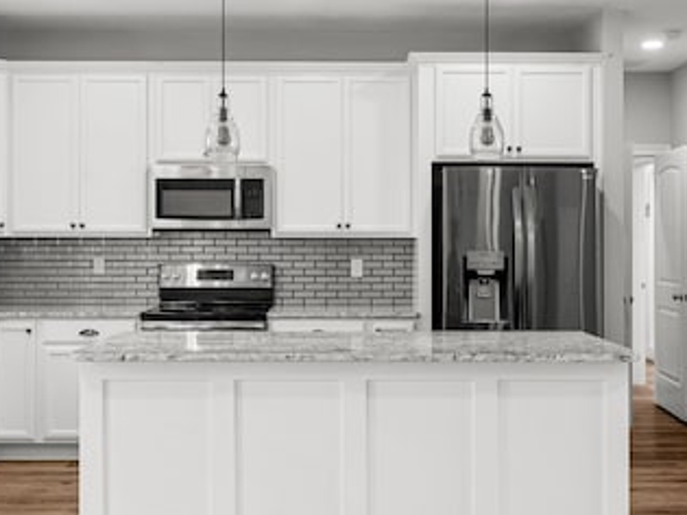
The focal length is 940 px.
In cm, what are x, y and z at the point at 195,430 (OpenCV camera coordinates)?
(-55, 65, 353)

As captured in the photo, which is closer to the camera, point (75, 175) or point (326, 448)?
point (326, 448)

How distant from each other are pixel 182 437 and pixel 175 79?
2.94 metres

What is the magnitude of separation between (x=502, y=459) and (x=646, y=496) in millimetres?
1620

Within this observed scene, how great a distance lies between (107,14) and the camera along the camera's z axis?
5.69 metres

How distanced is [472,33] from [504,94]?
77cm

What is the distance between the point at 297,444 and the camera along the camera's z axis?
139 inches

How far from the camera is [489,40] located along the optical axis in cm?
624

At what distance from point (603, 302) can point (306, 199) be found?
1.89 meters

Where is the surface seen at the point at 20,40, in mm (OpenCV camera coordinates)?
(-2132, -1435, 6199)

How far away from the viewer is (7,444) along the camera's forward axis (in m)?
5.61

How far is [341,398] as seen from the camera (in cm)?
352

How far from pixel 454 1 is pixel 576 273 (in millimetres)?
1702

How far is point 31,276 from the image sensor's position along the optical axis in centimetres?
616

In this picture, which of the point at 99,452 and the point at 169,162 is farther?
the point at 169,162

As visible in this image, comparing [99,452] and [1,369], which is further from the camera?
[1,369]

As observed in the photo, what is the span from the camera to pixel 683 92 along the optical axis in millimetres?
7231

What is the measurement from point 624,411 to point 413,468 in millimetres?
807

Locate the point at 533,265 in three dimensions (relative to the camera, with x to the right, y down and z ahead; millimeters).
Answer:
(1070, 42, 5282)

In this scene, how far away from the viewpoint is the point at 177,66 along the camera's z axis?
5831 mm

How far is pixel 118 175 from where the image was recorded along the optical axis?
585 centimetres
